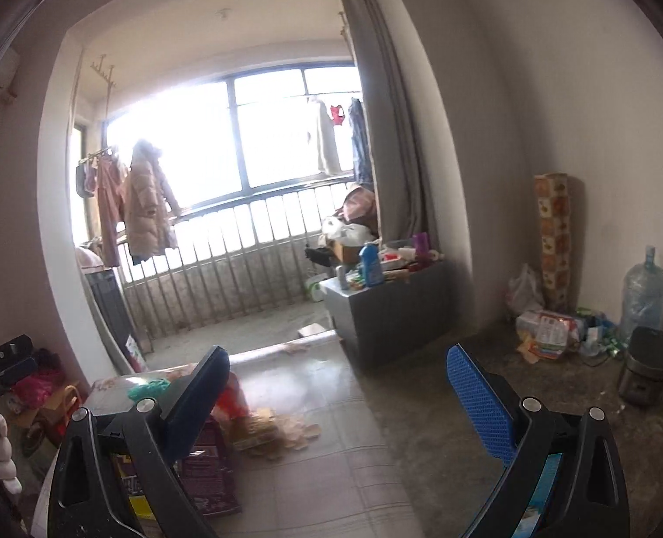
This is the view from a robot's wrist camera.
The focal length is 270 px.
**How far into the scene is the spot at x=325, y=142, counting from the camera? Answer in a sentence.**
It's roughly 1.82 metres from the lens.

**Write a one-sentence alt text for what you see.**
A cluttered room with a bright window, clothes hanging by a railing, and a gripper's two fingers in the foreground.

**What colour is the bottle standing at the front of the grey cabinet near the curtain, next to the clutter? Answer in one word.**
Blue

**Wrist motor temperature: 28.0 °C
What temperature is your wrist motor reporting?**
28.0 °C

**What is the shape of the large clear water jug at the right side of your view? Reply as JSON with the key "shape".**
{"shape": "cylindrical"}

